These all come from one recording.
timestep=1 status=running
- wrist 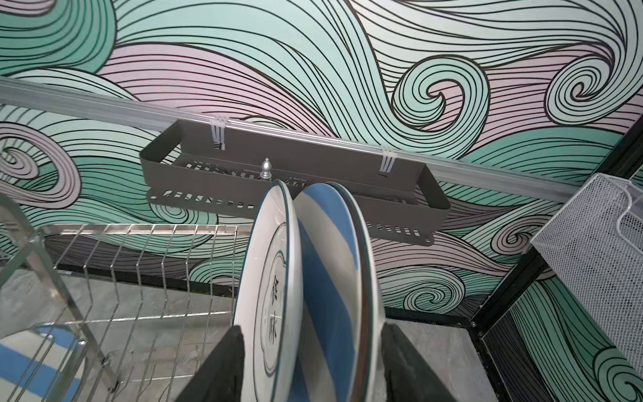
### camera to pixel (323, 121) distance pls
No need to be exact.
43 centimetres

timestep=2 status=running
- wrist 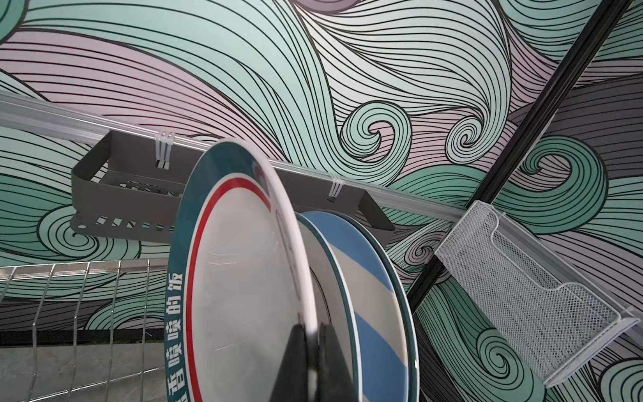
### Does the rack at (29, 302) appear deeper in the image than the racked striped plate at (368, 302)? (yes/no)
yes

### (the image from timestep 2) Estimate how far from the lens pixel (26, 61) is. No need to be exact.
29 centimetres

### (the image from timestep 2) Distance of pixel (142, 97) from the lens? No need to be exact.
34 centimetres

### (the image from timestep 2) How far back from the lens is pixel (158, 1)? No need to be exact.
30 centimetres

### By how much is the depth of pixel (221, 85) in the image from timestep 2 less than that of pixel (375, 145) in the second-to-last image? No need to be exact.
8 centimetres

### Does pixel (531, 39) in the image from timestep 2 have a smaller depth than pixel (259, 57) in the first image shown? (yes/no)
no

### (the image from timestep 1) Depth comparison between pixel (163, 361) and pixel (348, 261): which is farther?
pixel (163, 361)

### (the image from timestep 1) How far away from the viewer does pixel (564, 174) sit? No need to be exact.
49 centimetres

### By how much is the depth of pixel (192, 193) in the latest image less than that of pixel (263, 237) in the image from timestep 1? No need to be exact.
7 centimetres

